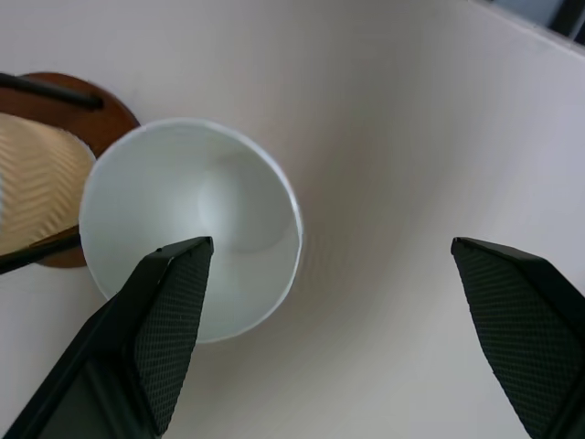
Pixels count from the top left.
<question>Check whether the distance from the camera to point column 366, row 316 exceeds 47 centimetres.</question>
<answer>nope</answer>
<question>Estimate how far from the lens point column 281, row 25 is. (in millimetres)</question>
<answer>190 millimetres</answer>
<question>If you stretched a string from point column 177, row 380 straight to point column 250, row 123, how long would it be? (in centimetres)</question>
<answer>15.3 centimetres</answer>
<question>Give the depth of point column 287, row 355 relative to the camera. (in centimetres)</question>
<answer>22.8 centimetres</answer>
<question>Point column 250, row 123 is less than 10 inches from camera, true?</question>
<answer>yep</answer>
